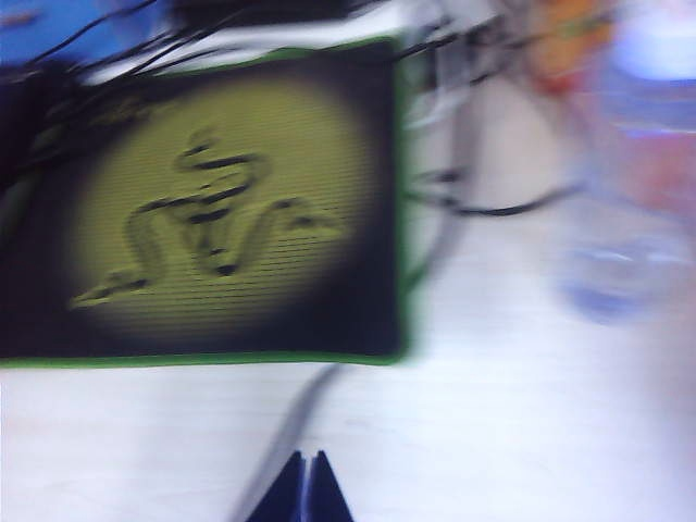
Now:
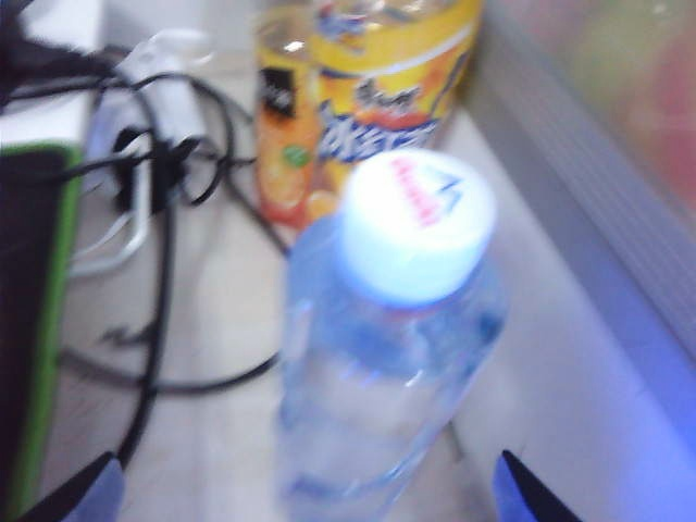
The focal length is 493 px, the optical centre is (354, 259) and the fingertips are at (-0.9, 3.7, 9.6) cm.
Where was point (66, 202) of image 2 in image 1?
[399, 75]
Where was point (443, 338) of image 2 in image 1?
out of view
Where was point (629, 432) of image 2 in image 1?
out of view
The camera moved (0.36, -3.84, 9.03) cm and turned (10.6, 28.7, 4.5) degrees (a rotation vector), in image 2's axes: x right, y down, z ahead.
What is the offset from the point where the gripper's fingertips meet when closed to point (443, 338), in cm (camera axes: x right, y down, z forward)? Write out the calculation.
In image 1: out of view, so can't triangulate
Depth ~ 11.5 cm
Right of the camera = (x - centre x) * depth / focal length = (443 - 354) * 11.5 / 493 = 2.1 cm
Down from the camera = (y - centre y) * depth / focal length = (338 - 259) * 11.5 / 493 = 1.8 cm
From the fingertips = (right, down, depth) - fingertips = (2.1, 1.8, 11.5) - (-0.9, 3.7, 9.6) = (3.0, -1.9, 1.9) cm
Is that point where the fingertips would close? no
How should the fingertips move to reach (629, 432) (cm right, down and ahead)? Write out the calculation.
In image 1: out of view, so can't triangulate
Depth ~ 14.9 cm
Right of the camera = (x - centre x) * depth / focal length = (629 - 354) * 14.9 / 493 = 8.3 cm
Down from the camera = (y - centre y) * depth / focal length = (432 - 259) * 14.9 / 493 = 5.2 cm
From the fingertips = (right, down, depth) - fingertips = (8.3, 5.2, 14.9) - (-0.9, 3.7, 9.6) = (9.2, 1.5, 5.3) cm
Is that point where the fingertips would close? no
